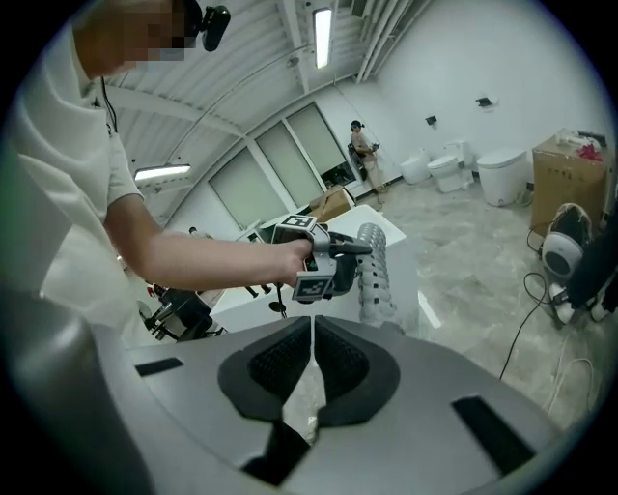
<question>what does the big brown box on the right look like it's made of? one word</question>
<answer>Cardboard</answer>
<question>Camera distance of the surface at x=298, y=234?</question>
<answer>0.8 feet</answer>
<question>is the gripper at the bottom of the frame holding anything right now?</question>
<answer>No, its dark jaws don't appear to be holding anything.</answer>
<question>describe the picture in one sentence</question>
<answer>A wide fisheye view of a bright room where a person in a white shirt works a handheld device with square markers near a ridged tube, with toilets along the back wall and another person in the distance.</answer>
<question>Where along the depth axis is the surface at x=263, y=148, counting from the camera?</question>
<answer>9.6 feet</answer>
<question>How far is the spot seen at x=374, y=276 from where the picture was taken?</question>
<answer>0.8 feet</answer>
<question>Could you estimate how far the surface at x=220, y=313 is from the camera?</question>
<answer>3.0 feet</answer>
